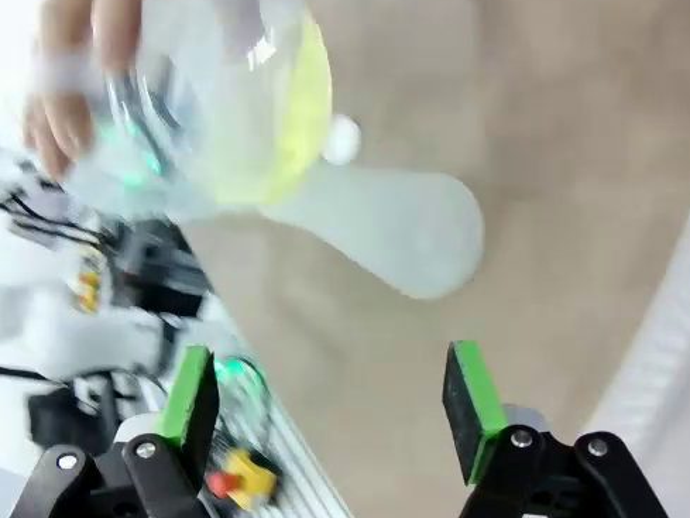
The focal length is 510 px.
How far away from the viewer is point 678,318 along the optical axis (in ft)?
0.725

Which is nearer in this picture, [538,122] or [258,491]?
[538,122]

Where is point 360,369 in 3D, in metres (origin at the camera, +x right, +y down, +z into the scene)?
(0.015, 0.105, 0.476)

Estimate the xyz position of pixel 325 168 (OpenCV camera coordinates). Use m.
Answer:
(-0.013, -0.059, 0.328)

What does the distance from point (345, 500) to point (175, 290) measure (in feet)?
6.609

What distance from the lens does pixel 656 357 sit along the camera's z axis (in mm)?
225

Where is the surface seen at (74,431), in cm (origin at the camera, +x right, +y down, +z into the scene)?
(-147.2, 97.2, 242.1)

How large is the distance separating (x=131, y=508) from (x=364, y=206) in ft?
0.890

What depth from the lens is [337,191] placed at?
0.332m

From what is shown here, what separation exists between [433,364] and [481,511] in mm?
335

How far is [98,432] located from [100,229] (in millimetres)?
1153

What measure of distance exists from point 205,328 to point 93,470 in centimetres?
91.6

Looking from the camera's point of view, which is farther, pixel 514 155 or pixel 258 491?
pixel 258 491

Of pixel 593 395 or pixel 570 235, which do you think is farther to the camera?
pixel 570 235

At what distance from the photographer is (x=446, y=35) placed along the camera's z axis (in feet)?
1.547

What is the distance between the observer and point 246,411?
893 millimetres

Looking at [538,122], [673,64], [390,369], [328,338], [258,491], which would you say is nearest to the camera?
[673,64]

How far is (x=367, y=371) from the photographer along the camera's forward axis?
0.469m

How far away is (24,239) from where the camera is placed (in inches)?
106.53

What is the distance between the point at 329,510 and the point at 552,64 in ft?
2.024

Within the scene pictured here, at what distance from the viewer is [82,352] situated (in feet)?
2.524

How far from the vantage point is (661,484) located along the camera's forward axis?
24.2cm

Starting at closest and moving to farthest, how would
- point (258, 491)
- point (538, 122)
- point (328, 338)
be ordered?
point (538, 122) < point (328, 338) < point (258, 491)
